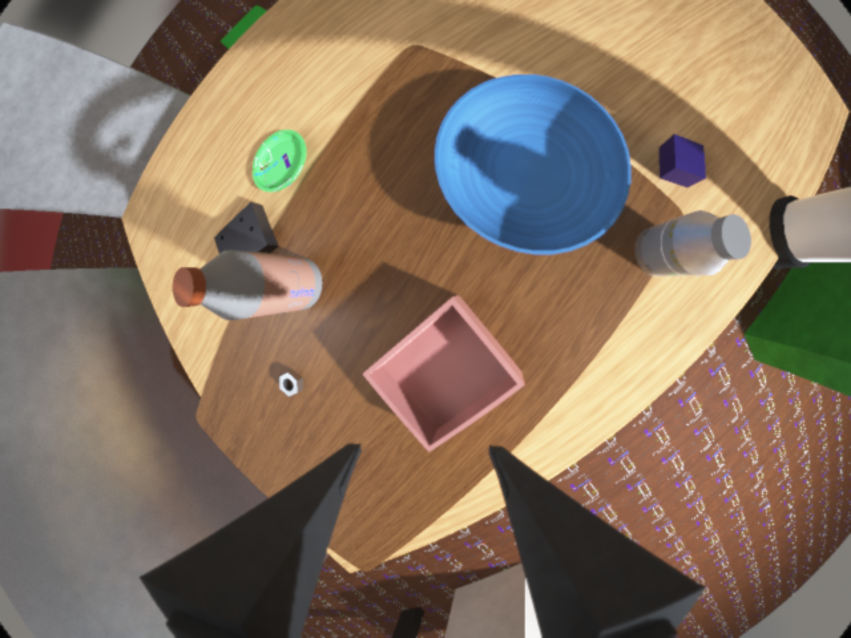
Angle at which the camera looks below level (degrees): 76
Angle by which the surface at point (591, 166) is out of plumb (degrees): 58
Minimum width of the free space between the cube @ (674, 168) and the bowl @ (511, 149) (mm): 57
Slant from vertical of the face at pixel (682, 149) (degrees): 90
